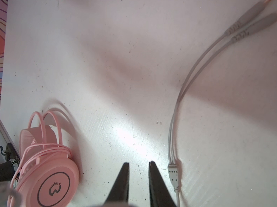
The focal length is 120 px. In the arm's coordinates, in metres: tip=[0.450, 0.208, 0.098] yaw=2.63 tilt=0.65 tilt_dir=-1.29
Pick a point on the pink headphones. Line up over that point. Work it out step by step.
Pink headphones: at (53, 186)
Where the gripper would land: (165, 137)
Offset right in the image ≈ -0.196 m
Offset up in the image ≈ -0.101 m
Image right, in the arm's axes = (cos(yaw), sin(yaw)) = (cos(2.63), sin(2.63)) = (-0.872, 0.490)
Image up, in the arm's axes = (-sin(yaw), cos(yaw)) = (-0.490, -0.872)
Move = offset right * image right + offset up * image up = -0.196 * (-0.872, 0.490) + (-0.101) * (-0.490, -0.872) = (0.220, -0.008) m
Target = tip + move = (0.450, 0.208) + (0.220, -0.008) = (0.670, 0.200) m
Distance to move = sqrt(0.220^2 + (-0.008)^2) = 0.220 m
Lined up to begin with (within 0.02 m)? 0.220 >= 0.02, so no
